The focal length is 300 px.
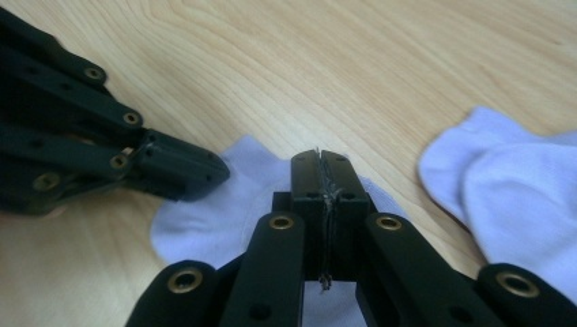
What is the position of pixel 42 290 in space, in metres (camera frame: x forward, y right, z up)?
(0.132, -0.110, -0.058)

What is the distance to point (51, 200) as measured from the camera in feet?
0.307

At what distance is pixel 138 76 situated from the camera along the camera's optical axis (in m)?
0.192

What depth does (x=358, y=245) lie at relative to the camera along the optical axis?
0.239 feet

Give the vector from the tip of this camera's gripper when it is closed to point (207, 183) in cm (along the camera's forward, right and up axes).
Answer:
(1.8, -4.4, -0.2)

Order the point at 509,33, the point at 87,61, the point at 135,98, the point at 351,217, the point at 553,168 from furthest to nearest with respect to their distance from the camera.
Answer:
1. the point at 509,33
2. the point at 135,98
3. the point at 553,168
4. the point at 87,61
5. the point at 351,217

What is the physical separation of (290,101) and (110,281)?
0.131m

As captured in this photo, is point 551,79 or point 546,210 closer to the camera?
point 546,210

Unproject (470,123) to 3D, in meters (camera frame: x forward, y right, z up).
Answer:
(0.164, 0.102, 0.022)

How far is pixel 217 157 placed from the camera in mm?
139

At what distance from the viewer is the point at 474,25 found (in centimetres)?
21.0

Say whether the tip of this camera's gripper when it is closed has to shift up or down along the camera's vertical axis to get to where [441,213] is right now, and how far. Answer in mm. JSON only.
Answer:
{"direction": "down", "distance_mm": 18}

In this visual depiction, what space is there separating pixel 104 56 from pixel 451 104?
0.229 meters

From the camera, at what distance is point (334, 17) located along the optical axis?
216mm

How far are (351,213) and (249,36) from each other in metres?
0.174

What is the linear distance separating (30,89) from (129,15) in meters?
0.153

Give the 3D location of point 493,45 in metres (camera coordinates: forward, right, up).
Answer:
(0.200, 0.140, 0.080)

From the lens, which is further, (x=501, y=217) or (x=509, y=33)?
(x=509, y=33)

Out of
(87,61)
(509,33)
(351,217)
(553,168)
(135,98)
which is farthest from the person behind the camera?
(509,33)

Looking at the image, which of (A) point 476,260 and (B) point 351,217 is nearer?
(B) point 351,217

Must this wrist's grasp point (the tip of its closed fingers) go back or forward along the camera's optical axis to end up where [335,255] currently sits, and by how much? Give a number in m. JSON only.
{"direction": "back", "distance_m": 0.036}

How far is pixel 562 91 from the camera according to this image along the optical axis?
0.592ft

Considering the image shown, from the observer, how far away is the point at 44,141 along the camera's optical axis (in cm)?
9.2

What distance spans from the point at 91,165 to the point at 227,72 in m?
0.113

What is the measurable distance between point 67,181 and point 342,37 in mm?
181

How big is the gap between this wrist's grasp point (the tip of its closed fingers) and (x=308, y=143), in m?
0.057

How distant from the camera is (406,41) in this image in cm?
20.3
